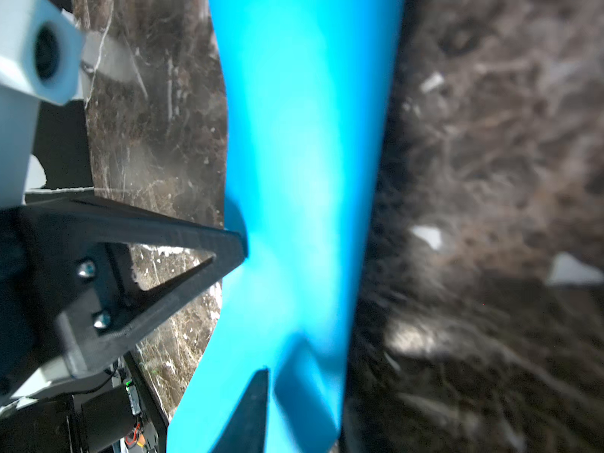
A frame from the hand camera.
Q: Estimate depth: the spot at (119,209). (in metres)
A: about 0.105 metres
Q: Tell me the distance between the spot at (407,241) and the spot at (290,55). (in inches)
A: about 2.5 inches
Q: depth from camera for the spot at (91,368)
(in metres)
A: about 0.094 metres
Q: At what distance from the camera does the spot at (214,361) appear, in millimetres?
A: about 156 millimetres
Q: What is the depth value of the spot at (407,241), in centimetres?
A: about 7.4 centimetres
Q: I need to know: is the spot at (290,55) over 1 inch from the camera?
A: yes
